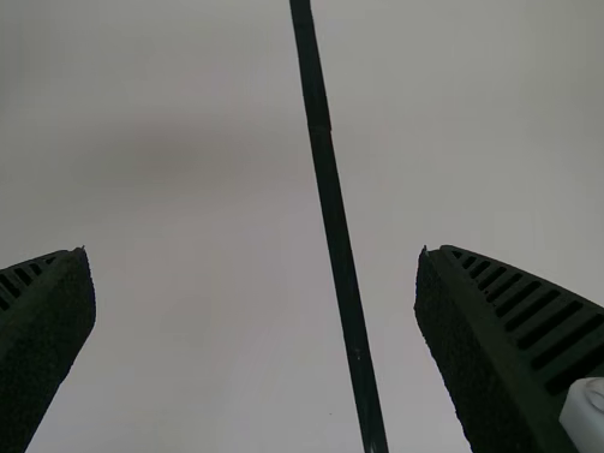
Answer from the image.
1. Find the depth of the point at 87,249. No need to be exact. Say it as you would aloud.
Three hundred fifty-nine millimetres
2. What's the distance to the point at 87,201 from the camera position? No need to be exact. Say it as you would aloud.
Three hundred sixty-eight millimetres
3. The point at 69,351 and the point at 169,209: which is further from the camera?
The point at 169,209
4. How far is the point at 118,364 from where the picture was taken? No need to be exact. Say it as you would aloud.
Three hundred forty millimetres
